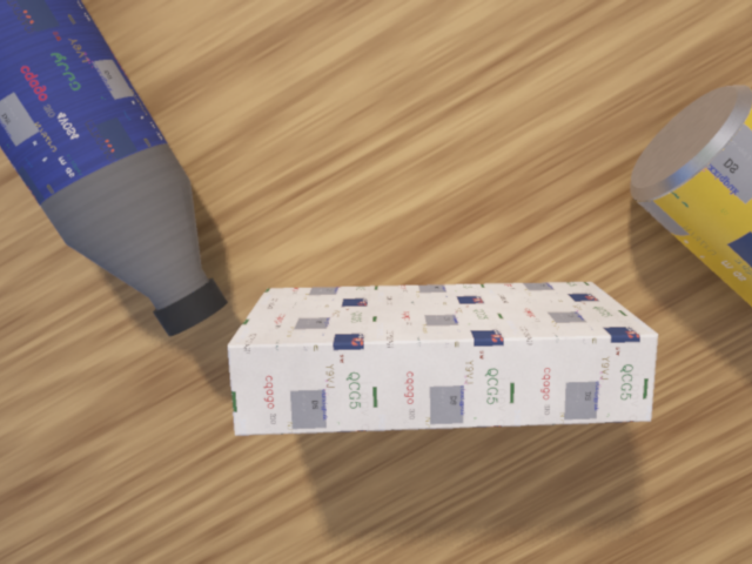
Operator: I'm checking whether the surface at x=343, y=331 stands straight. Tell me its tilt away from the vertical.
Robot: 0 degrees
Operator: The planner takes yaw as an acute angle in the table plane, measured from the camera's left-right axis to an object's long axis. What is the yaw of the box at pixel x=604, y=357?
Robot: 1 degree
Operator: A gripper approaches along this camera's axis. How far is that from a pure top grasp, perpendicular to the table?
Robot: 14 degrees
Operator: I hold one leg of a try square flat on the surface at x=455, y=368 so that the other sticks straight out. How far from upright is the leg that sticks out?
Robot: 0 degrees
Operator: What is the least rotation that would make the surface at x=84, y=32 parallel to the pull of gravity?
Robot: 18 degrees
